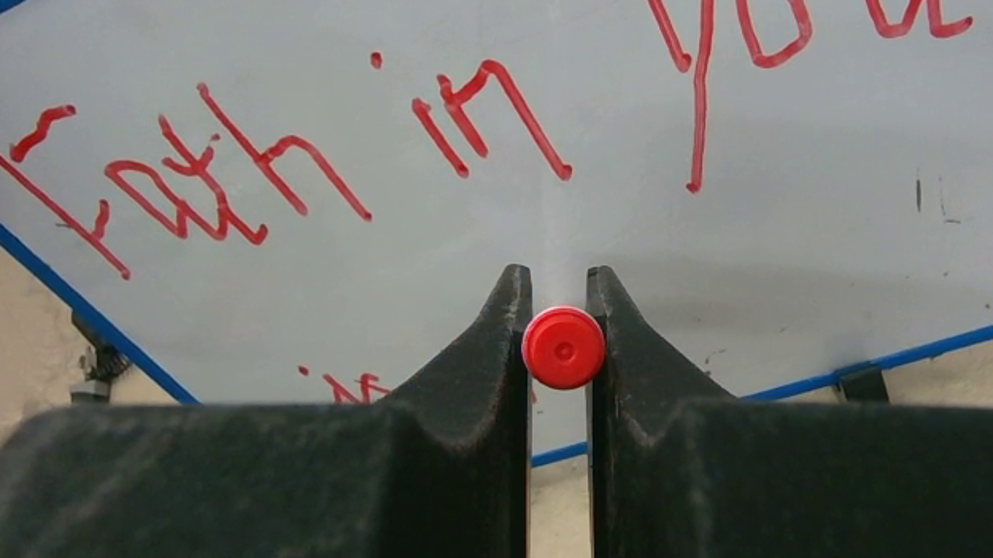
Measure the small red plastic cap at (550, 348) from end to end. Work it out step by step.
Physical size ≈ 1.1 cm
Edge pixels: (521, 348), (604, 348)
Size in pixels = 604 − 521 = 83 px
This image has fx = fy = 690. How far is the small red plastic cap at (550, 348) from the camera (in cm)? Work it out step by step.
Distance = focal length × physical size / size in pixels = 690 × 1.1 / 83 = 9.1 cm
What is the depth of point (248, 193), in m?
0.187
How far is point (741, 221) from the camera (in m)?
0.195
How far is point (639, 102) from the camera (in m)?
0.174
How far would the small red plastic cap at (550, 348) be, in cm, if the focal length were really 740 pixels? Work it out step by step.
Distance = focal length × physical size / size in pixels = 740 × 1.1 / 83 = 9.8 cm
